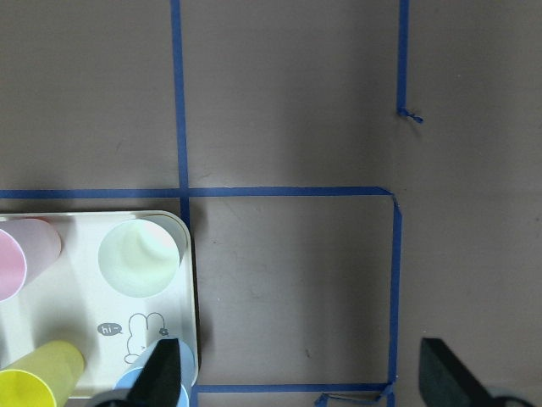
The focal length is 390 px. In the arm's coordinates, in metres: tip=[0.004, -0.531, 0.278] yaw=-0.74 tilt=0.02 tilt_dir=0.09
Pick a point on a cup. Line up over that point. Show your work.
Cup: pixel (42, 379)
Spot straight below the gripper: (283, 230)
Error right in the picture: about -0.239 m
Error up in the picture: about -0.127 m
Picture right, in the arm's axes = (cos(yaw), sin(yaw)) = (cos(-0.74), sin(-0.74)) = (0.738, -0.674)
Picture up, in the arm's axes = (-sin(yaw), cos(yaw)) = (0.674, 0.738)
Move = error right * picture right + error up * picture up = -0.239 * (0.738, -0.674) + (-0.127) * (0.674, 0.738) = (-0.262, 0.067) m
Goal = tip + move = (0.004, -0.531) + (-0.262, 0.067) = (-0.258, -0.464) m
Distance to move = sqrt((-0.262)^2 + 0.067^2) = 0.270 m
Lined up to begin with (within 0.02 m)? 0.270 >= 0.02, so no
